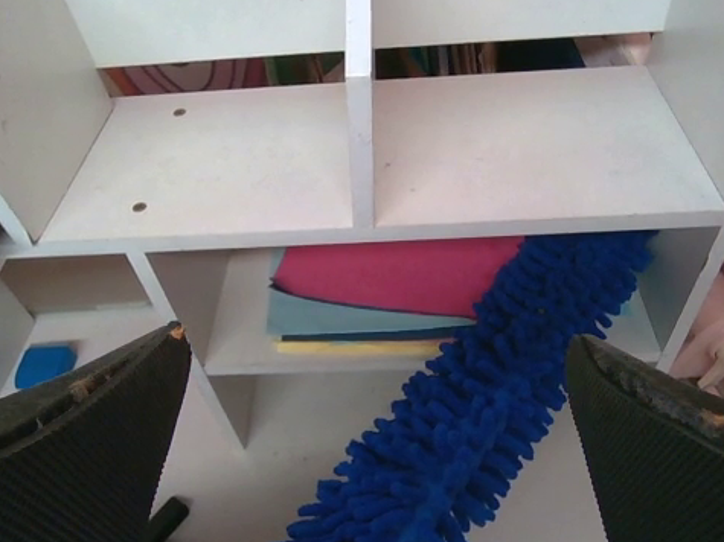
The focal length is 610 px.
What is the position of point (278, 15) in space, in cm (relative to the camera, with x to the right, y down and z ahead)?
(-5.1, -15.7, 37.2)

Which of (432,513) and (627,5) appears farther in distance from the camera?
(627,5)

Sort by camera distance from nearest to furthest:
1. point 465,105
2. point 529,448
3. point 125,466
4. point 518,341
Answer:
1. point 125,466
2. point 529,448
3. point 518,341
4. point 465,105

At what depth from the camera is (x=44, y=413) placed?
9.1 centimetres

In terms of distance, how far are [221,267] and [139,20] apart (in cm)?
18.1

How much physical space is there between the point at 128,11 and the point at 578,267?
319 mm

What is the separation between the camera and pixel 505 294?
0.373 meters

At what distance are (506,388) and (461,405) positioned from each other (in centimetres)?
2.7

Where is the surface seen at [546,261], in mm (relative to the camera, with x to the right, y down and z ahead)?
(116, -6, 374)

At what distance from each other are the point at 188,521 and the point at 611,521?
0.426m

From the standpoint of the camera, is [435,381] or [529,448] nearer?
[529,448]

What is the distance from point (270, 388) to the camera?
549mm

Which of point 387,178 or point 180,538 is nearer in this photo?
point 387,178

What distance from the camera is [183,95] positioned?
424 mm

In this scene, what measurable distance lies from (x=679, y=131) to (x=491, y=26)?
129 millimetres

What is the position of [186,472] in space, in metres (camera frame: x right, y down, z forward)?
(-0.145, 0.167, 0.502)

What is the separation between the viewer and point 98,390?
105 millimetres

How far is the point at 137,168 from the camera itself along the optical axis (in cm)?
37.1

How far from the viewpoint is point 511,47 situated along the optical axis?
0.474 m

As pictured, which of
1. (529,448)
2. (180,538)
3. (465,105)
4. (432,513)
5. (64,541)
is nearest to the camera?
(64,541)

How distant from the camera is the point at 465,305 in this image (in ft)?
1.371

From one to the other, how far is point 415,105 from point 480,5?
0.233 ft

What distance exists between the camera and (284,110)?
1.312 ft
